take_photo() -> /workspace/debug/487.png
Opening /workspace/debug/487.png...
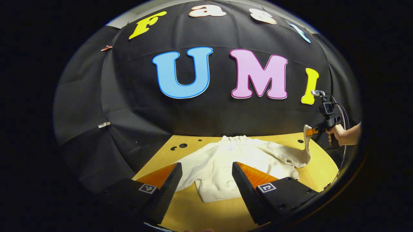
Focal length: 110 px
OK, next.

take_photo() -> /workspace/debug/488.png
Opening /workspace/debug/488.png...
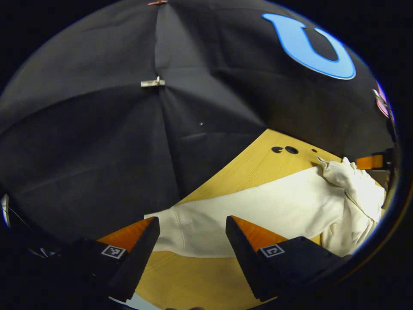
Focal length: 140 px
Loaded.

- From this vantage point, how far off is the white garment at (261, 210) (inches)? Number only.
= 9.5
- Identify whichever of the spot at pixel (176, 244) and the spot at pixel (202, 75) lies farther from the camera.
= spot at pixel (202, 75)
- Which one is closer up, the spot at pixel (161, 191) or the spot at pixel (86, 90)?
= spot at pixel (86, 90)
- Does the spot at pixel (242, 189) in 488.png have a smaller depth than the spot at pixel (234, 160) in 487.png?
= yes
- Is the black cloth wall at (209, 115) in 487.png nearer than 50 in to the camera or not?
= yes
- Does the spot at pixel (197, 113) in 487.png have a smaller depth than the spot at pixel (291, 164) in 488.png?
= no
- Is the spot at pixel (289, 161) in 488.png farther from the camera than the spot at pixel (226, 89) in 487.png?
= no
